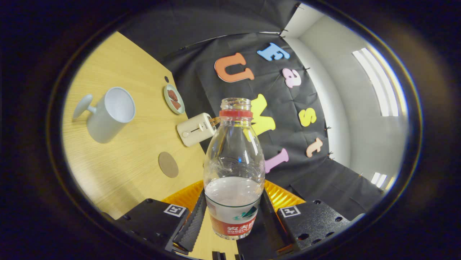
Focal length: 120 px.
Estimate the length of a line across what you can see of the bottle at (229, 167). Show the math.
Physical span ≈ 5.4 cm
Edges: (203, 167), (264, 169)
Apparent span = √((264 - 203)² + (169 - 167)²) = 61 px
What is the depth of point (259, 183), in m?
0.09
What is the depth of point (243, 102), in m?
0.10
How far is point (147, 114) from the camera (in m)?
0.34
